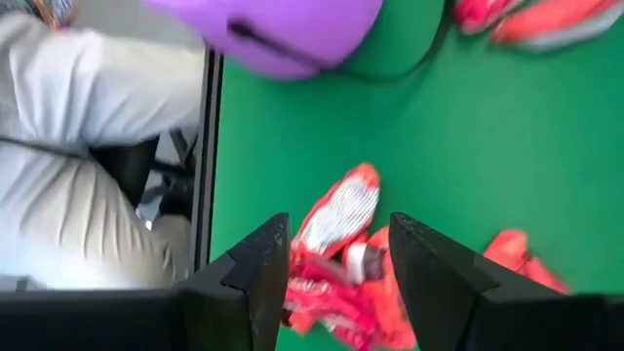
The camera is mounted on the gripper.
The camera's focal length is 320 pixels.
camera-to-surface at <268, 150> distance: 280mm
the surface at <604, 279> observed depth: 189mm
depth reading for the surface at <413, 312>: 88mm
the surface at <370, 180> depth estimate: 234mm
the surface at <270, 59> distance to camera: 224mm
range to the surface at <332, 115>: 266mm
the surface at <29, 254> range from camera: 518mm
